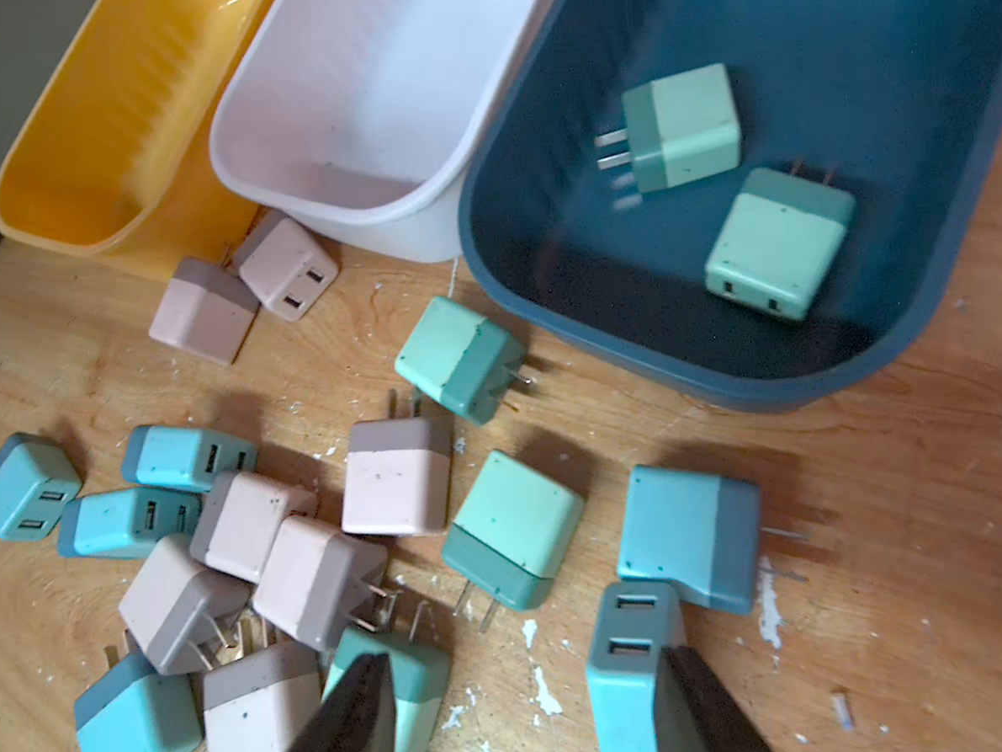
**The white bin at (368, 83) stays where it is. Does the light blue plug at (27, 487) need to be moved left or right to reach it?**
right

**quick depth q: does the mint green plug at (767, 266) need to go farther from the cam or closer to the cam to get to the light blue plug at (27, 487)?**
farther

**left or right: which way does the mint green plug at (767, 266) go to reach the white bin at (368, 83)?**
left

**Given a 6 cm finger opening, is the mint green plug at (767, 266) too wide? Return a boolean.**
false

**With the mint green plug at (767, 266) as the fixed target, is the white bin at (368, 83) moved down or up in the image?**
down

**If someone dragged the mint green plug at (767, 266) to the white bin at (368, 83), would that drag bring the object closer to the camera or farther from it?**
farther

